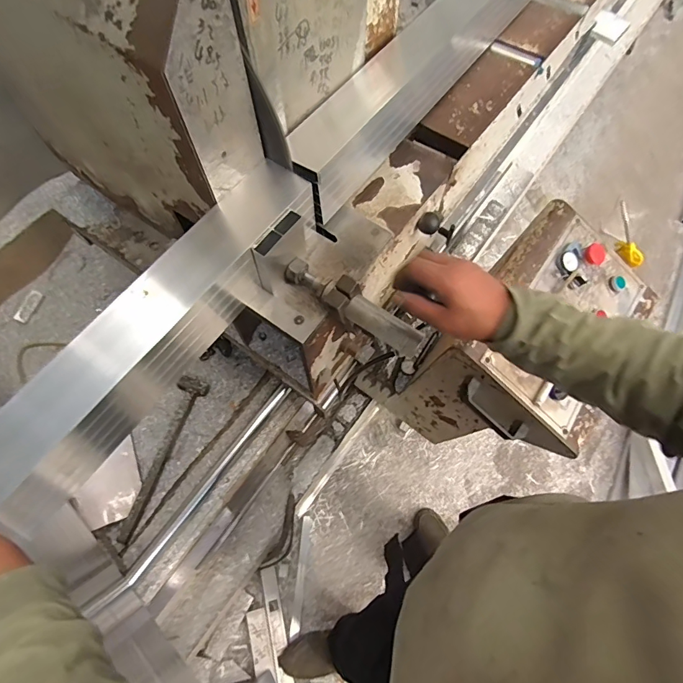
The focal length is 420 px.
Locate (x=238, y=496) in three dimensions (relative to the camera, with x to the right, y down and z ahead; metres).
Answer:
(-0.222, 0.335, 0.915)

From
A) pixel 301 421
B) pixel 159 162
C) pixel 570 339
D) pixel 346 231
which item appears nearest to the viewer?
pixel 570 339

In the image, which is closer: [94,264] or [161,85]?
[161,85]

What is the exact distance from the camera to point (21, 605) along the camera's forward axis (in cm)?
33.4

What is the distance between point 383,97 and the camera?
727mm

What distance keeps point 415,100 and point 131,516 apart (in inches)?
39.33

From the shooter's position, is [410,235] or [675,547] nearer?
[675,547]

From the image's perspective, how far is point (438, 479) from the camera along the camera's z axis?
4.480 feet

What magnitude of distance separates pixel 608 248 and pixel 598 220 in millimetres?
1214

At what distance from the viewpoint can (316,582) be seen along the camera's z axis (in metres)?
1.249

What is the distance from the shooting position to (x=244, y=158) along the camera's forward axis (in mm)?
555

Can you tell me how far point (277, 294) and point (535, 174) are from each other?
143.2 centimetres

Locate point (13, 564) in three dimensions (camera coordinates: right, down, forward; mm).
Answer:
(-293, 199, 378)

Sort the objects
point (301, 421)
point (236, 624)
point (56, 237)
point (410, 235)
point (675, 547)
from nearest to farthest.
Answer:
point (675, 547), point (410, 235), point (301, 421), point (236, 624), point (56, 237)

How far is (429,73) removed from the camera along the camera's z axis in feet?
2.603

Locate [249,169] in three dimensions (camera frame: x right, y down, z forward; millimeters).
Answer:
(-124, -234, 574)

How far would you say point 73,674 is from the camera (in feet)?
0.932

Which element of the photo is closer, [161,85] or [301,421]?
[161,85]

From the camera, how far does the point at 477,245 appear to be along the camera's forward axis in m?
1.208

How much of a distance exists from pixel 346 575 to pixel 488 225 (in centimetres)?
111.7

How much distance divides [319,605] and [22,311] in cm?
140.1

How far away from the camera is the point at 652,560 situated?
0.748ft

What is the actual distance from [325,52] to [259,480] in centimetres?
80.7
